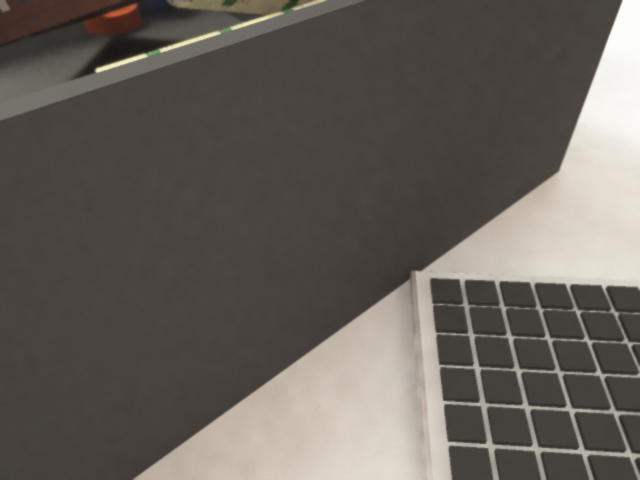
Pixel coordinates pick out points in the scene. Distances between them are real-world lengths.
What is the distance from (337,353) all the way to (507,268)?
0.12 meters

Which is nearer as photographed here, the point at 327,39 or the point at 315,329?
the point at 327,39

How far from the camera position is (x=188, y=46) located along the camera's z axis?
5.51 inches

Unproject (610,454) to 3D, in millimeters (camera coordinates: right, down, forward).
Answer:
(122, 90, 211)

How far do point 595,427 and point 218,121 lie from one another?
0.655 feet

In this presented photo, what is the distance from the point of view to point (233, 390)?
0.778 ft

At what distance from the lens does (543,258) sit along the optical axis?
1.029ft

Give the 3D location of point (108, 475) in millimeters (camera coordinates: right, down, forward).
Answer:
(-87, 97, 208)

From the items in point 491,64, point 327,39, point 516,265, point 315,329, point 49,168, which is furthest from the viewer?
point 516,265

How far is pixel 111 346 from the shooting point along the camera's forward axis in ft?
0.56

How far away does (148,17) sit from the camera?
0.62 meters

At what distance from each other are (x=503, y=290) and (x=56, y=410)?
8.53 inches

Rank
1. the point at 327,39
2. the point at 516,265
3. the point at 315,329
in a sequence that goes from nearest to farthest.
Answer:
1. the point at 327,39
2. the point at 315,329
3. the point at 516,265

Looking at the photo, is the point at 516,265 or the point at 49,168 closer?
the point at 49,168

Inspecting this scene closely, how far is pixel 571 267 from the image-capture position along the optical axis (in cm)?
30.8

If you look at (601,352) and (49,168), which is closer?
(49,168)

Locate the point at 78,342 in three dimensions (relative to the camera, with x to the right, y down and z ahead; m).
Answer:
(-0.077, 0.033, 0.160)

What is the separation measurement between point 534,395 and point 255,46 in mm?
190

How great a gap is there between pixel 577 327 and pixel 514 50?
0.14m

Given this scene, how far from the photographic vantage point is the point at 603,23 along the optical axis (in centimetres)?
29.3

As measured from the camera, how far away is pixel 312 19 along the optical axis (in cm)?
15.4

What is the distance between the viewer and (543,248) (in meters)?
0.32

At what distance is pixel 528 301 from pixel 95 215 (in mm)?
218
